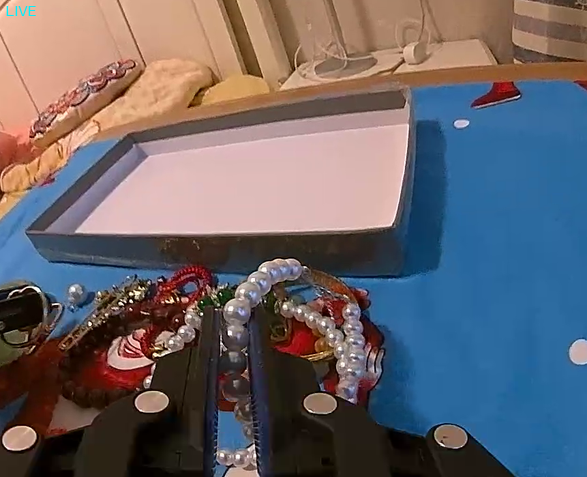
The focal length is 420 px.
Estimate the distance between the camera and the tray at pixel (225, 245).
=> 22.8 cm
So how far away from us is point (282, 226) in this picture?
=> 26.6 cm
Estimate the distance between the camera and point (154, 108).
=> 95.0 cm
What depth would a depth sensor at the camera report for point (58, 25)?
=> 114.3 cm
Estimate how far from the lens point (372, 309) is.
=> 20.0 cm
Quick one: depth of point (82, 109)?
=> 92.2 cm
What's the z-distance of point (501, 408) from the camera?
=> 14.1 cm
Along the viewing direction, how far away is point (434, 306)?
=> 19.0 cm
